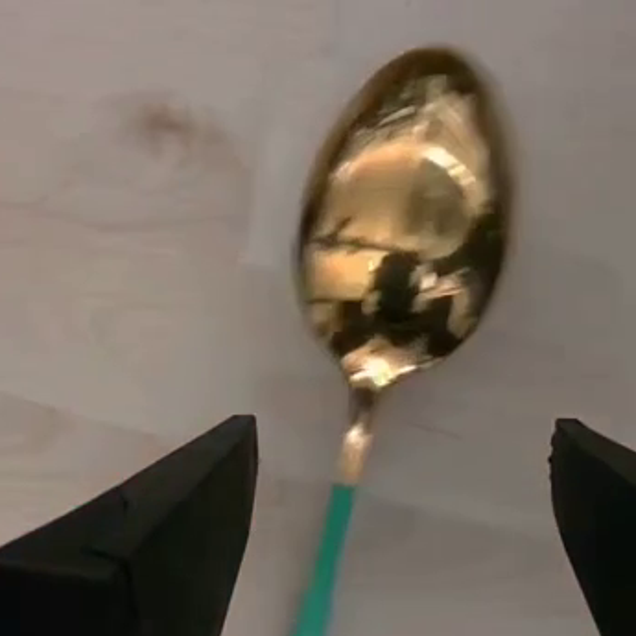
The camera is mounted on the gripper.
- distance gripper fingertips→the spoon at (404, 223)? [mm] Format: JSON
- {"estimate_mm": 40}
